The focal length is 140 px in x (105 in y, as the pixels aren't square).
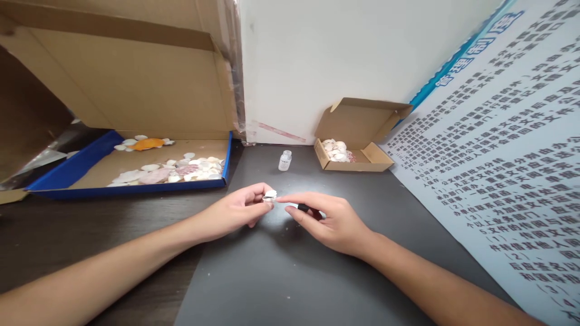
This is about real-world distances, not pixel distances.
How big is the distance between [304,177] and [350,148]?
23.8cm

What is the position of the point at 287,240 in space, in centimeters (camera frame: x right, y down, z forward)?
(0.2, 15.8, 21.4)

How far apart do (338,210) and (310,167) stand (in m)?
0.204

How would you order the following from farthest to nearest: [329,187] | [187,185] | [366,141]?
1. [366,141]
2. [329,187]
3. [187,185]

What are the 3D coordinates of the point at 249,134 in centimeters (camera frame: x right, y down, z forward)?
(-9.5, -9.4, 37.0)

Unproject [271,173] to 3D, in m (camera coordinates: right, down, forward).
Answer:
(-0.033, 0.038, 0.329)

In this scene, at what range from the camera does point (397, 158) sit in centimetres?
37.7

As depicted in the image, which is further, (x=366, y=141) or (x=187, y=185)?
(x=366, y=141)

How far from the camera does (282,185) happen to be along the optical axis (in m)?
0.303

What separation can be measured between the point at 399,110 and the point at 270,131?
12.66 inches

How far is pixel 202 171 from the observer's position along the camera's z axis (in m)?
0.269

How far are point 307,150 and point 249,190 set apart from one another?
270mm

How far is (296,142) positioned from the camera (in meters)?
0.422

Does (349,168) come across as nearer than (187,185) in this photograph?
No

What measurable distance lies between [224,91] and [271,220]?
0.352 meters

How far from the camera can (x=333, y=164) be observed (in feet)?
1.163

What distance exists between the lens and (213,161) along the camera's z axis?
315 millimetres

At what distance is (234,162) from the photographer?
344 mm

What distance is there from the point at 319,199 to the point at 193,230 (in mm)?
152

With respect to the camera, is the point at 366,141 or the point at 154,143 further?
the point at 366,141

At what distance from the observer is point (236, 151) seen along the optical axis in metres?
0.376

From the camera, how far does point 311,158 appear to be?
40.0 cm

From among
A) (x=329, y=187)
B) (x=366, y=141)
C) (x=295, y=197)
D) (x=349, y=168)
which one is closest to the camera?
(x=295, y=197)
